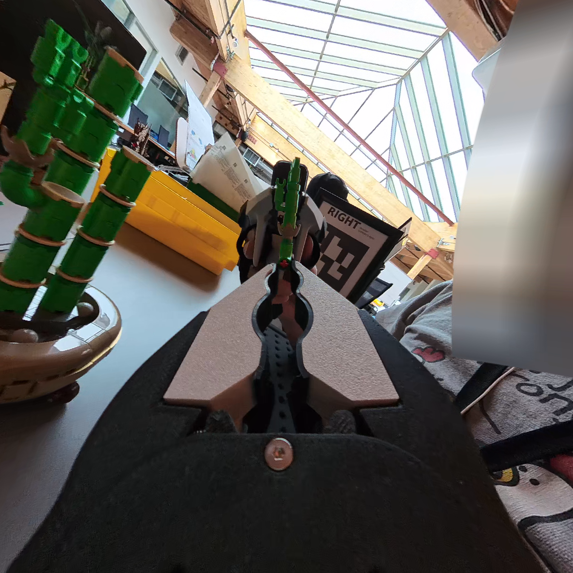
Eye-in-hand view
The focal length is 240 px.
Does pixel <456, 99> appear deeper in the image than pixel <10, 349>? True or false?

True.

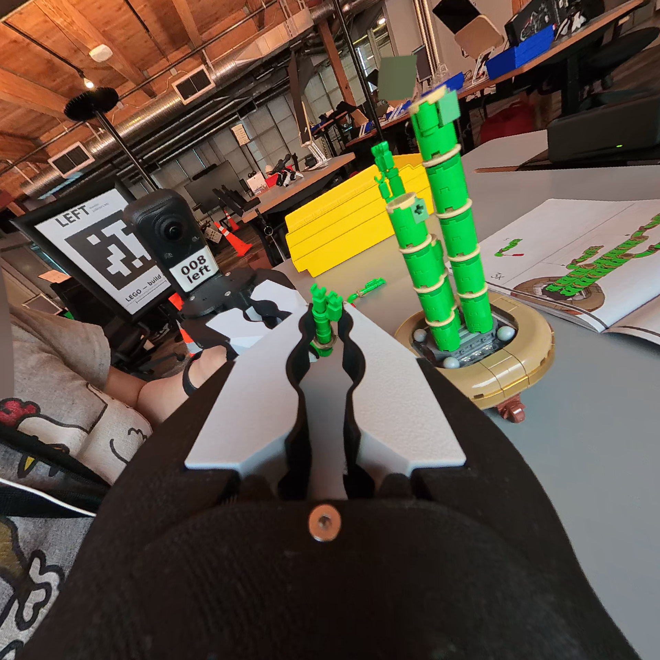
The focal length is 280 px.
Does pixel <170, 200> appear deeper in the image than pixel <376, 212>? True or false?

False.

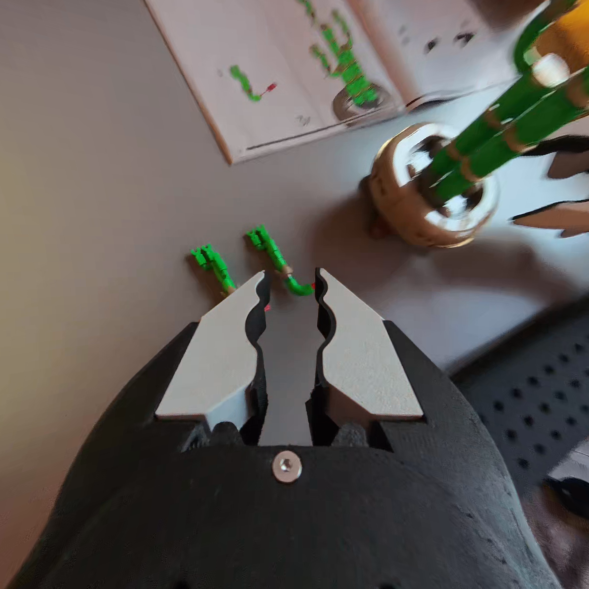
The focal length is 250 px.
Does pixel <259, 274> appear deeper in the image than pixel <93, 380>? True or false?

False.

